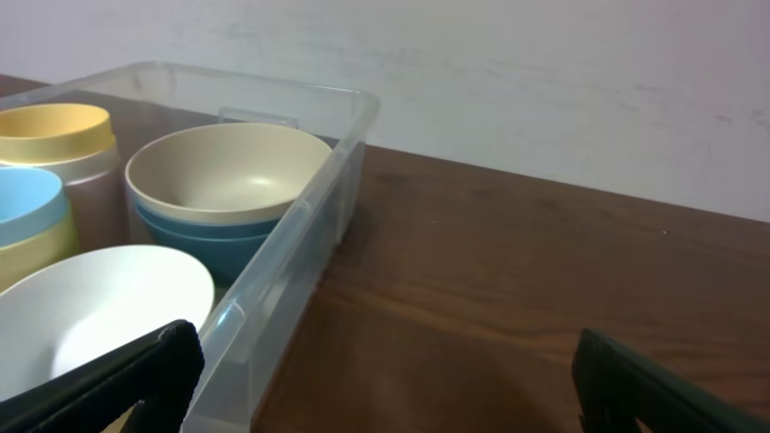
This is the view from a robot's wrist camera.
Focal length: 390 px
In this image, how far are the gripper's fingertips from the blue cup seen at (33, 199) (centimetres)? Number only.
28.2
to reach the yellow cup seen at (52, 245) do the jaws go right?
no
Is the container seen at (161, 98) leftward or rightward of the gripper?
left
If the hand keeps moving straight where it points, how far until the fingertips are level with the yellow cup seen at (52, 245) (centimetres)? Number only.
14.5
how far ahead of the gripper tips is the container seen at (161, 98) along its axis
Use centimetres. Number only.
36.4
